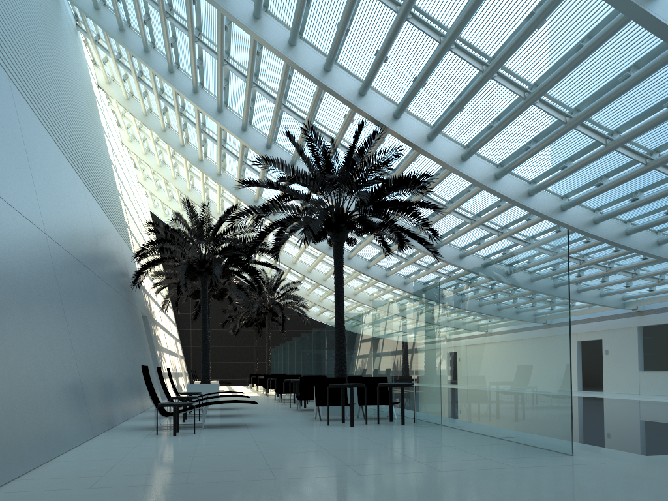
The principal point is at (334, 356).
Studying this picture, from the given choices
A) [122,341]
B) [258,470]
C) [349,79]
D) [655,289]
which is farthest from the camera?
[655,289]

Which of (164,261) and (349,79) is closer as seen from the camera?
(349,79)

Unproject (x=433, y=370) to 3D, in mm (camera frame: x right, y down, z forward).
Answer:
(1826, 255, 10440)

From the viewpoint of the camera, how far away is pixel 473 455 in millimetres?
6748

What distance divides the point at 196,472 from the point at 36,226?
16.7 ft

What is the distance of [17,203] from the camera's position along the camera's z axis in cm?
775

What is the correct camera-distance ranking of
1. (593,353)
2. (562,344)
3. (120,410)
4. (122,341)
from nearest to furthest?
(562,344), (120,410), (122,341), (593,353)

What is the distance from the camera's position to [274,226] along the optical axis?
45.2ft

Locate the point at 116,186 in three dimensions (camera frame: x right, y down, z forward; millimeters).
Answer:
(-8285, -6478, 21660)

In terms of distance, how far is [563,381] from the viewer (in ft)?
22.2

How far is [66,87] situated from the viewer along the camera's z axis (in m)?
14.7

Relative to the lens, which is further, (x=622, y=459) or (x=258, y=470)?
(x=622, y=459)

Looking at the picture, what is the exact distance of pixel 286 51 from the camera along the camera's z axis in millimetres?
12943

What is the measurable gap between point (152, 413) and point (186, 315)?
29.3m

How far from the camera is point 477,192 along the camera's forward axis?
49.1ft

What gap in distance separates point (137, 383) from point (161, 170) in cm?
1861

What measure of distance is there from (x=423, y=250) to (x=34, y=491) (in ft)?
55.2

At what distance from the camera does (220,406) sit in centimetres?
1679

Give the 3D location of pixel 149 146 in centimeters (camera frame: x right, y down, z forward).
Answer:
(-960, -1090, 2953)

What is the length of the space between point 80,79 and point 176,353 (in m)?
18.4

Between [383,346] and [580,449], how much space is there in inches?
259

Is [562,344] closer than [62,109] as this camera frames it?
Yes

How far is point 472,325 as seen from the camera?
9149 mm
